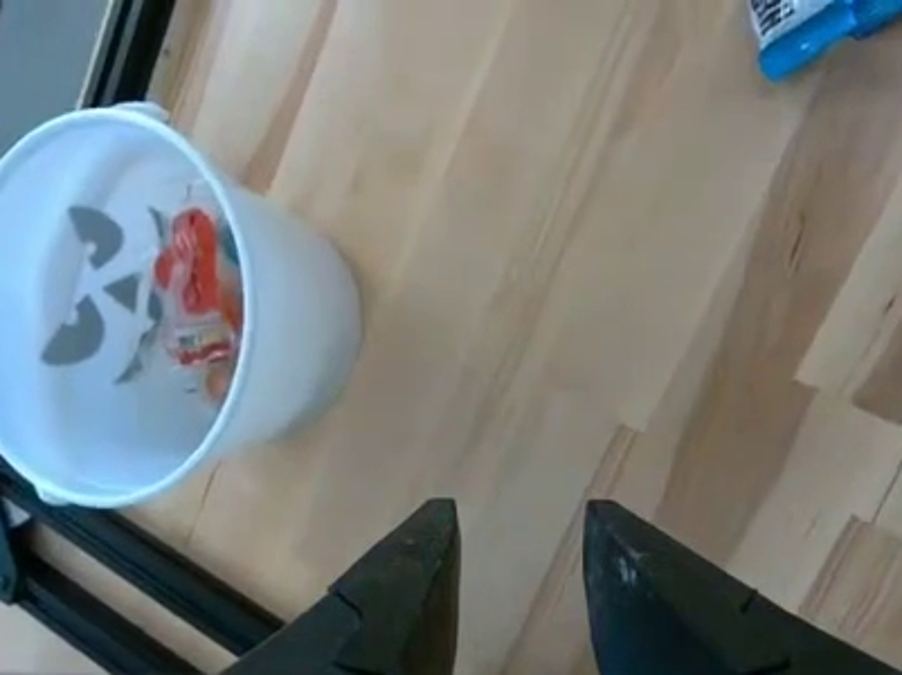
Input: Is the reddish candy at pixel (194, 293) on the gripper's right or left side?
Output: left
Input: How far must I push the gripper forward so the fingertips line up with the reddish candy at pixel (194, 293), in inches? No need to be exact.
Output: 9
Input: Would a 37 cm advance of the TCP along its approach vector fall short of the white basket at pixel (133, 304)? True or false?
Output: False
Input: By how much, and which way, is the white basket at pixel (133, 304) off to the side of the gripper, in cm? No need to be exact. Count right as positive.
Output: -18
